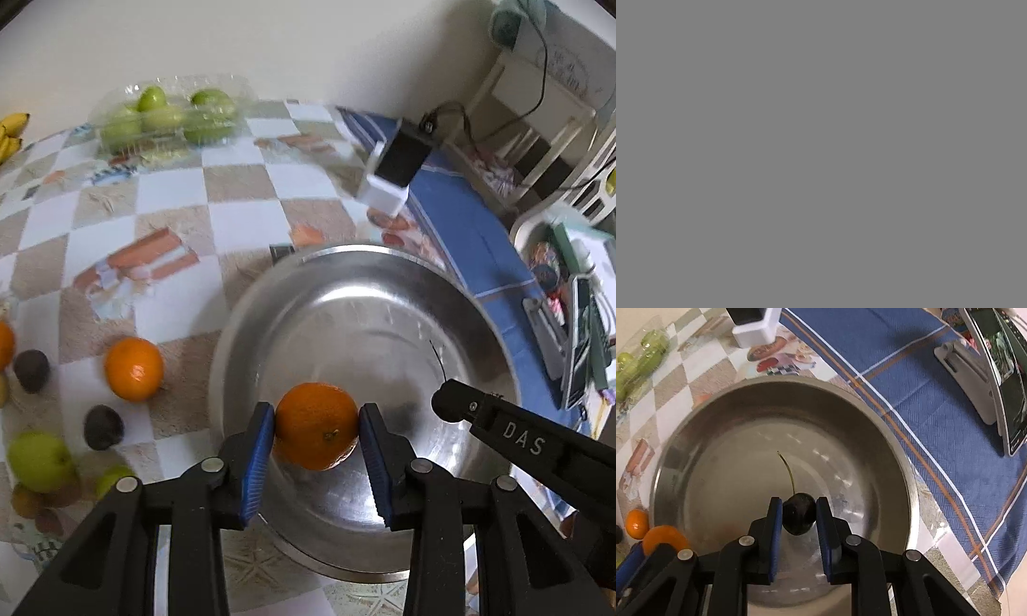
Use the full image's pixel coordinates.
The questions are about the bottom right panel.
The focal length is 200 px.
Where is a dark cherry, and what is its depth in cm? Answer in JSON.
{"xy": [799, 517], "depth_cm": 12.4}
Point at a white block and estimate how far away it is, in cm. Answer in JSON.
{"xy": [757, 332], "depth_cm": 20.6}
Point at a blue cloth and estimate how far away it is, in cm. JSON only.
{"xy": [895, 342], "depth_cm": 19.0}
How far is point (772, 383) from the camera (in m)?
0.17
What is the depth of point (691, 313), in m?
0.30
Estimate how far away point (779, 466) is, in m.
0.17
